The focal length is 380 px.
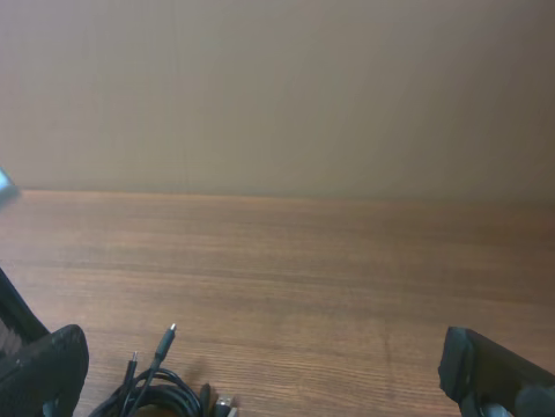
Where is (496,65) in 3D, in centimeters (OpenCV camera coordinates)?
(30.8, -20.1, 52.8)

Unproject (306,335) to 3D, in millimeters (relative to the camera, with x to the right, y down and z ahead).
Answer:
(27, 118, 349)

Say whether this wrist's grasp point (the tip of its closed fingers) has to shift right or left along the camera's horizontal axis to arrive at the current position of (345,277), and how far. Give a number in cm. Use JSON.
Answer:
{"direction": "right", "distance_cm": 7.9}

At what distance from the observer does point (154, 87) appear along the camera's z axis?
1.924ft

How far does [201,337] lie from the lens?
1.143ft

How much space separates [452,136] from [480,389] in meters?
0.564

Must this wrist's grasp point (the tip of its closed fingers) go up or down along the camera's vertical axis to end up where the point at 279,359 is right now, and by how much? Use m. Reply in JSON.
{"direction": "down", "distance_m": 0.096}

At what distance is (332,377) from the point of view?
308 millimetres

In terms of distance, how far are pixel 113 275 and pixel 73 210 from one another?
22.7 centimetres

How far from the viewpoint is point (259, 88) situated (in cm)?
57.3

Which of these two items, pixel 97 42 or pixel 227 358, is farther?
pixel 97 42

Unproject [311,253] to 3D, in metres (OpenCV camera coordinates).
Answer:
(0.043, 0.056, 0.478)

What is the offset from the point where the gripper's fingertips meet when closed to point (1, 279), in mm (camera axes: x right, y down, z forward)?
(-142, 3, 97)

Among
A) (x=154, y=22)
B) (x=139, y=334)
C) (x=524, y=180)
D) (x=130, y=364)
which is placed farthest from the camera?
(x=524, y=180)

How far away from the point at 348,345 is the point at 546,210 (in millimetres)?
444

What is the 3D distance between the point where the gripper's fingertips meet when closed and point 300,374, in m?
0.240

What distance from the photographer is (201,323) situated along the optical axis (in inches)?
14.34

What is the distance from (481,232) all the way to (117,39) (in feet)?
1.969

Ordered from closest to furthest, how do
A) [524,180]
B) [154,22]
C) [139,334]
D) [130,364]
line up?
[130,364] → [139,334] → [154,22] → [524,180]

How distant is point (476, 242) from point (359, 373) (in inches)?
11.16

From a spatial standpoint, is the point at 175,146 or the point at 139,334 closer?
the point at 139,334

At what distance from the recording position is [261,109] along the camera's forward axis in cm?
58.6

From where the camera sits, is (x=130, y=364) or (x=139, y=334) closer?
(x=130, y=364)

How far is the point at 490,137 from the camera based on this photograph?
571mm

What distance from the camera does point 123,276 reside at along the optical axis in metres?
0.434

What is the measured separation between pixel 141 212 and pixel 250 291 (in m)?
0.271

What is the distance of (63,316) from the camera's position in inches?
14.70
